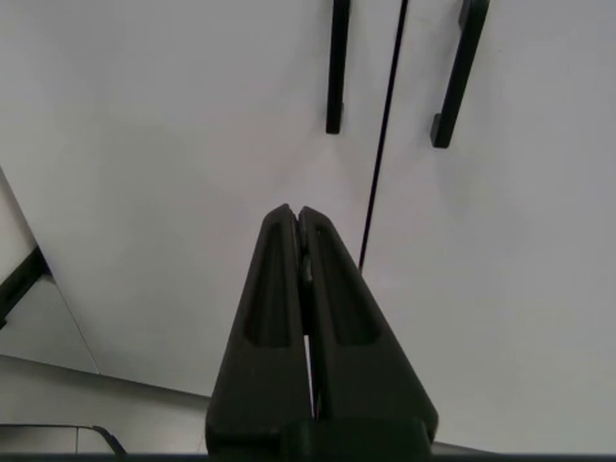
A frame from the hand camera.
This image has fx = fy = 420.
> Figure out whether the white cabinet doors located at [180, 141] or pixel [397, 58] is nearer the camera.
Pixel [397, 58] is the nearer one.
> camera to pixel [379, 117] distance pls
Close to 0.316 m.
> How much is the distance from pixel [397, 58] to the white cabinet doors located at [180, 141]?
Roughly 0.184 m in a straight line.
> Is it pixel [447, 436] or pixel [535, 252] that's farther from the camera?
Pixel [447, 436] is the more distant one.
> I'd like the distance from the camera to pixel [562, 394].
0.501 m, roughly.
